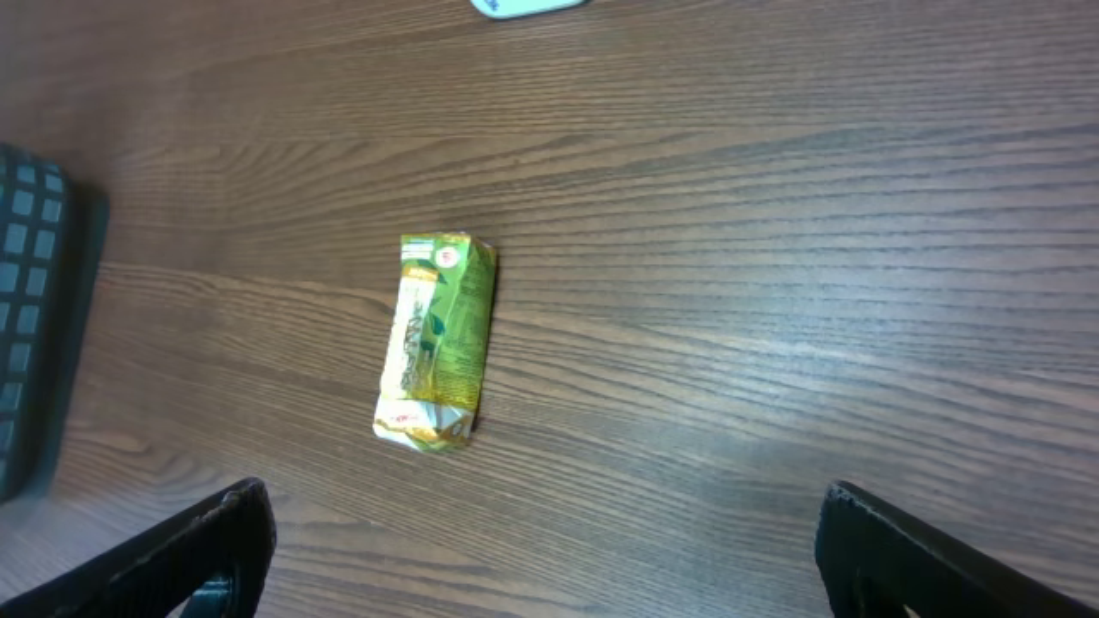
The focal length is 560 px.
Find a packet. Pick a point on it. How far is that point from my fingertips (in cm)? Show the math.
Where the fingertips would meet: at (542, 511), depth ≈ 9.5 cm
Packet: at (433, 375), depth ≈ 34.1 cm
Forward = object depth - fingertip depth = 34.1 - 9.5 = 24.6 cm
Right of the fingertips ≈ -6.7 cm
Down from the fingertips ≈ 0.7 cm
Distance = √(forward² + right² + down²) = √(24.6² + (-6.7)² + 0.7²) = 25.5 cm
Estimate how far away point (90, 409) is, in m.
0.551
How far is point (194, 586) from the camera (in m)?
0.075
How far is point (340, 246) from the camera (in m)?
0.442
